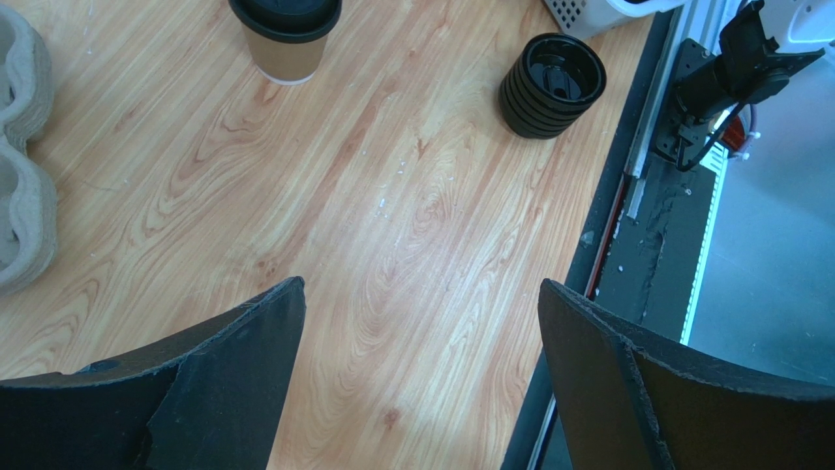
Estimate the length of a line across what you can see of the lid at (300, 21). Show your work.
Physical size ≈ 7.3 cm
Edge pixels: (241, 21), (336, 21)
Size in pixels = 336 - 241 = 95 px
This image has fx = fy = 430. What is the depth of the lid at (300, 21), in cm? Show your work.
Depth = focal length · physical size / size in pixels = 430 · 7.3 / 95 = 33.0 cm
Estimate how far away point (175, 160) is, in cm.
37.1
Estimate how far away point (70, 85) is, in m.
0.360
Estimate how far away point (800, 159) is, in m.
0.609
